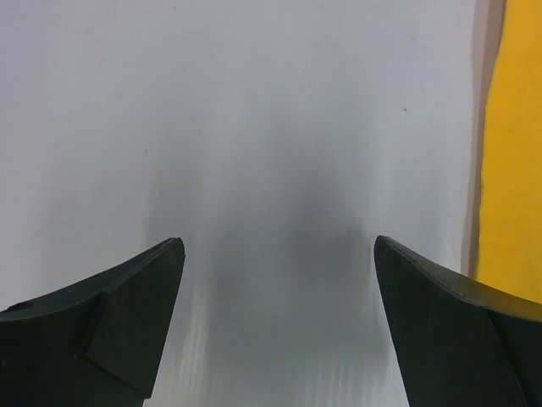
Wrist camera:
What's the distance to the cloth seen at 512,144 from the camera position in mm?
160

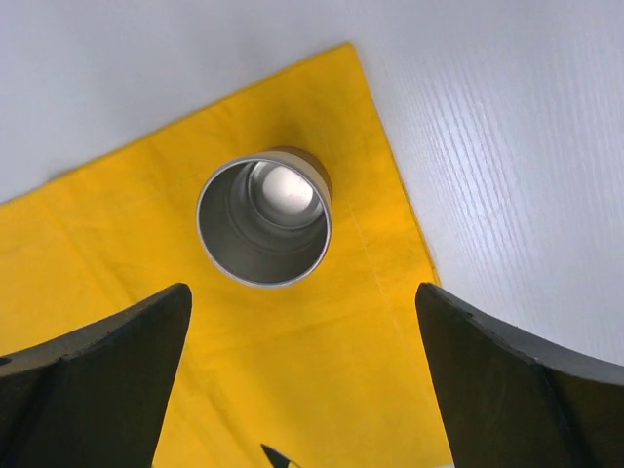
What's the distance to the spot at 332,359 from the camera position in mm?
338

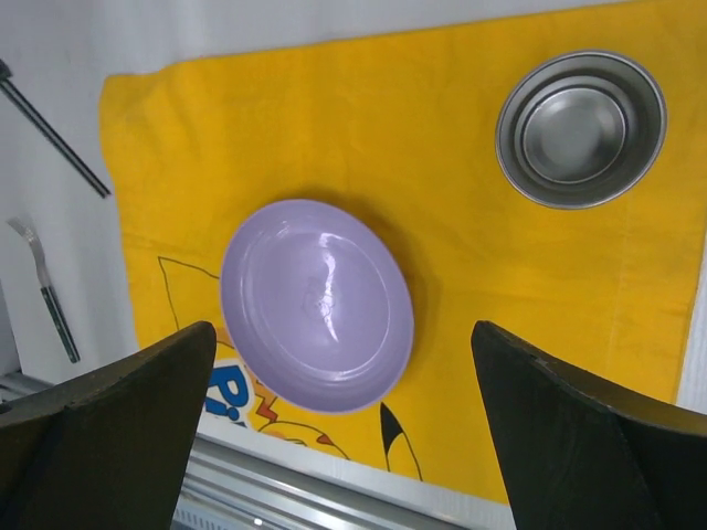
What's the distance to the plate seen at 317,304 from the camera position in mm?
406

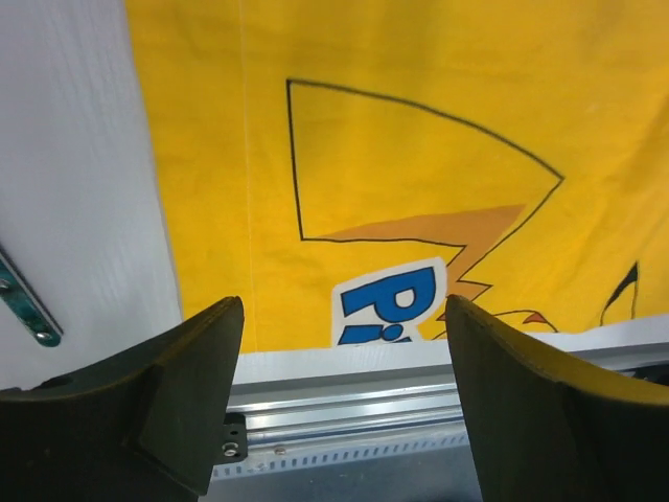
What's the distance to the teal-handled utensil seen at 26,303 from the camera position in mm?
221

